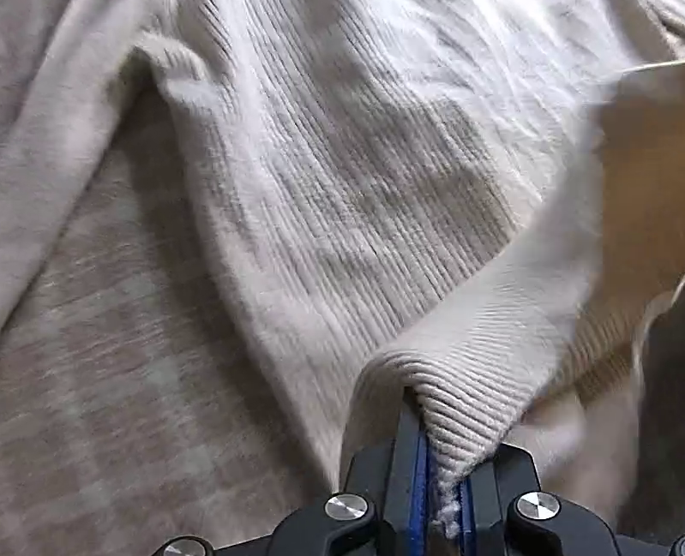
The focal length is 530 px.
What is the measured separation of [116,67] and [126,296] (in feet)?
0.443

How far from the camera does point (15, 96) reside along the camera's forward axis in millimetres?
252

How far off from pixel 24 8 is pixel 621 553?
1.326ft

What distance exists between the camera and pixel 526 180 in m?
0.257

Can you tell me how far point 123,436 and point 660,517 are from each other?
248 mm

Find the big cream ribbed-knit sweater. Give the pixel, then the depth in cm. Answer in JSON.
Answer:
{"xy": [367, 95], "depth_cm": 26.7}

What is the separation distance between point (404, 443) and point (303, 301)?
13.8 cm

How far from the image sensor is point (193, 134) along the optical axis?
24.9 centimetres

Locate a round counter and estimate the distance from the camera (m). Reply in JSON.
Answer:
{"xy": [50, 369], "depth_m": 0.206}

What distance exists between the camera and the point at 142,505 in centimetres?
19.2

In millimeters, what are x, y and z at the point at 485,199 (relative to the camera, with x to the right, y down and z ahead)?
(70, -39, 250)

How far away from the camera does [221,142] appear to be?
0.249 m

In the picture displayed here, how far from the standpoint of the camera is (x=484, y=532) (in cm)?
7.1

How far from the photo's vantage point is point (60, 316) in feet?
0.704

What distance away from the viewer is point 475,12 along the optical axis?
30.0cm

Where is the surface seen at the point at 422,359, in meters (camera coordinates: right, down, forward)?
(0.016, 0.017, 0.106)

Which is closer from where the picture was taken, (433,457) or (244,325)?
(433,457)

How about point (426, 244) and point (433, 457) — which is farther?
point (426, 244)
